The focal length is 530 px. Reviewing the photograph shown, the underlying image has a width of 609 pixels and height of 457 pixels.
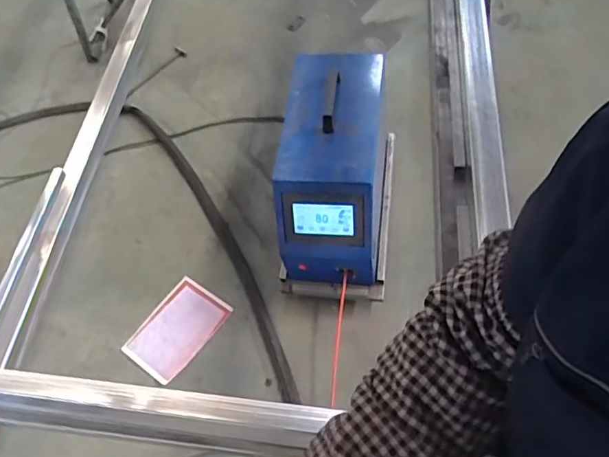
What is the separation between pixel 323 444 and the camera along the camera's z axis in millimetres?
452

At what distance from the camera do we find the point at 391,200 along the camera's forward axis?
1.62 metres

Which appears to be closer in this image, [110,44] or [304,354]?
[304,354]

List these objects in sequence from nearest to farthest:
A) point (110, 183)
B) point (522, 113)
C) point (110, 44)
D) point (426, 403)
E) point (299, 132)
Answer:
1. point (426, 403)
2. point (299, 132)
3. point (522, 113)
4. point (110, 183)
5. point (110, 44)

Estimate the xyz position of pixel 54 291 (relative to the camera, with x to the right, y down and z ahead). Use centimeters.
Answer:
(-75.0, 19.0, 160.0)

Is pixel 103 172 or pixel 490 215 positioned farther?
pixel 103 172

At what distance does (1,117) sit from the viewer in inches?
89.25

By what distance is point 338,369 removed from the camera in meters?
1.45

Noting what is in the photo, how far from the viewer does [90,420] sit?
58.8cm

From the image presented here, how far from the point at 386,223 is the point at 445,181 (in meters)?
0.82

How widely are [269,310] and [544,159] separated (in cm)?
95.5

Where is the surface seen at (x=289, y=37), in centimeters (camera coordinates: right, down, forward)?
(-6.1, -77.1, 216.2)

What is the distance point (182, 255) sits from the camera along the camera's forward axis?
1679 millimetres

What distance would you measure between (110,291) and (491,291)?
144.7cm

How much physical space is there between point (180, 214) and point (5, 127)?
1008mm

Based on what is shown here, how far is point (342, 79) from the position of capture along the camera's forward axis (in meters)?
1.47

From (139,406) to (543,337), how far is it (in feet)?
1.38

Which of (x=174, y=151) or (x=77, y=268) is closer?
(x=77, y=268)

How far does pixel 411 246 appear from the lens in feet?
5.27

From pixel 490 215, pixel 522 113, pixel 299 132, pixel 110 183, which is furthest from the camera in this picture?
pixel 110 183

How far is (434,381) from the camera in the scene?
1.414 ft

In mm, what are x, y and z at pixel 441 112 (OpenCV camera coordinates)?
(209, -178, 821)

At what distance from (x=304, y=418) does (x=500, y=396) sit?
0.20 metres
